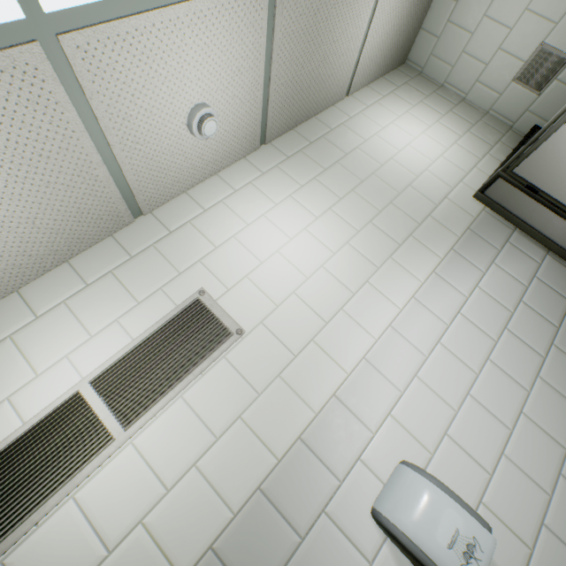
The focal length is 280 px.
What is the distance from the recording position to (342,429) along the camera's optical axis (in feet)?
4.26

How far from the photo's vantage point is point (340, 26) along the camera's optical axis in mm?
1789

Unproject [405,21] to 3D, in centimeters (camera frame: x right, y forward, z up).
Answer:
(100, 231, 213)

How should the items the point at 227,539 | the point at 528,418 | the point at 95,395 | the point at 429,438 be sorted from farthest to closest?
the point at 528,418 > the point at 429,438 > the point at 95,395 > the point at 227,539

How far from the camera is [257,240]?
1.69 metres

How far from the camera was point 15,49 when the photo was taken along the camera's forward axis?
841 millimetres

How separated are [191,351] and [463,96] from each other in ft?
10.8

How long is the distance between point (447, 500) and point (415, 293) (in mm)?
984

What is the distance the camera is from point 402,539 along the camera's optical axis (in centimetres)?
103

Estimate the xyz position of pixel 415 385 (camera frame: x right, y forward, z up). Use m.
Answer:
(0.67, 1.43, -0.52)

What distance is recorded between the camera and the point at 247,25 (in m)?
1.32

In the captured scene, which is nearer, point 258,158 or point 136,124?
point 136,124

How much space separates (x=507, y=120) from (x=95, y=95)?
127 inches

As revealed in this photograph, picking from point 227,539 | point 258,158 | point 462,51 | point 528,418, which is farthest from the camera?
point 462,51

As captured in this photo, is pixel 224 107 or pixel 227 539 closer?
pixel 227 539

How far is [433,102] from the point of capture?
8.48 ft

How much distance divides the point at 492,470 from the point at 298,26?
244 centimetres

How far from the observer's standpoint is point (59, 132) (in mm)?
1065

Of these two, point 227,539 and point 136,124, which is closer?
point 227,539

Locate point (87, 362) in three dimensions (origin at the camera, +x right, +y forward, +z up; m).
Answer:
(-0.89, 1.29, -0.36)

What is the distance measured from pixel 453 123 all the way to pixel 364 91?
0.82 metres

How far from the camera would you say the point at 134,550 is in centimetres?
103

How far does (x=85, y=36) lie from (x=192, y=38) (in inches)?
16.8
